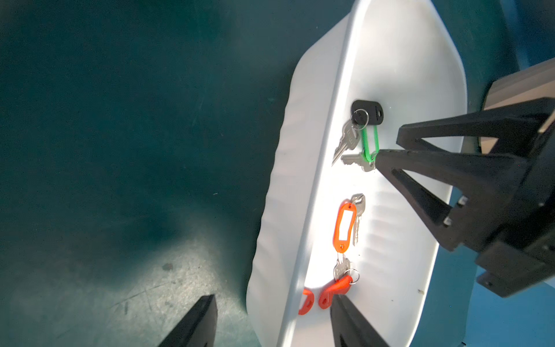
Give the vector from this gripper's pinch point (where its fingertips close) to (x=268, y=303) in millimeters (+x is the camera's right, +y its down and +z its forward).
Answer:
(-3, 11, 12)

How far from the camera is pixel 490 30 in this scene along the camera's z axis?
324 millimetres

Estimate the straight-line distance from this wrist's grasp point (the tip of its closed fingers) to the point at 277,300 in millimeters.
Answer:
4

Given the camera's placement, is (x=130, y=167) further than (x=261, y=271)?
No

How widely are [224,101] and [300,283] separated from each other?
10.6 cm

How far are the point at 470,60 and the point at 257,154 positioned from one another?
39.0 cm

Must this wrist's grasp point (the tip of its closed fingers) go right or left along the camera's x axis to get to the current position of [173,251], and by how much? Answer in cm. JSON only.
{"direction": "left", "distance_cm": 6.3}

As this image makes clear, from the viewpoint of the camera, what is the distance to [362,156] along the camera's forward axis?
0.19m

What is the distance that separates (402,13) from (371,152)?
0.11 metres

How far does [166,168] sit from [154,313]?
0.08 metres

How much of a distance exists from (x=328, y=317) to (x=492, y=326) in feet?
2.01

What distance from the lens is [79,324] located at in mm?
101

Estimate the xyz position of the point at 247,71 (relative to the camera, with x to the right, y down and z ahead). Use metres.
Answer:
(-0.018, -0.069, 0.128)

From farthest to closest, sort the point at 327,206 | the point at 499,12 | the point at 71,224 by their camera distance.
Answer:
the point at 499,12
the point at 327,206
the point at 71,224

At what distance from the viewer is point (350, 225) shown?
19.8 centimetres

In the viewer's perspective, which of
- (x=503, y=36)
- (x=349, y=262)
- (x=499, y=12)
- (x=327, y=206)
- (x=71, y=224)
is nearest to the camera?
(x=71, y=224)

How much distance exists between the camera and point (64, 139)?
8.9 centimetres

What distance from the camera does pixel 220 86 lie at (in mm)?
120

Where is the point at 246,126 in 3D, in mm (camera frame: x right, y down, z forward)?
(-19, -37, 133)

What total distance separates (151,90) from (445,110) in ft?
0.70

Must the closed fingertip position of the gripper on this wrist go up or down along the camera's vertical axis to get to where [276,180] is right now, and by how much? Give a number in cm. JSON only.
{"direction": "up", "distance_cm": 5.3}

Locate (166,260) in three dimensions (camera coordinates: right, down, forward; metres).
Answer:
(-0.066, 0.043, 0.119)

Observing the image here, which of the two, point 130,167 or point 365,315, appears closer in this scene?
point 130,167

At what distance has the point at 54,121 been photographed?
8.7 cm

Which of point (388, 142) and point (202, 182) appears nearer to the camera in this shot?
point (202, 182)

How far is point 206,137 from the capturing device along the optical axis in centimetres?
12.1

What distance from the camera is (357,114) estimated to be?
6.74 inches
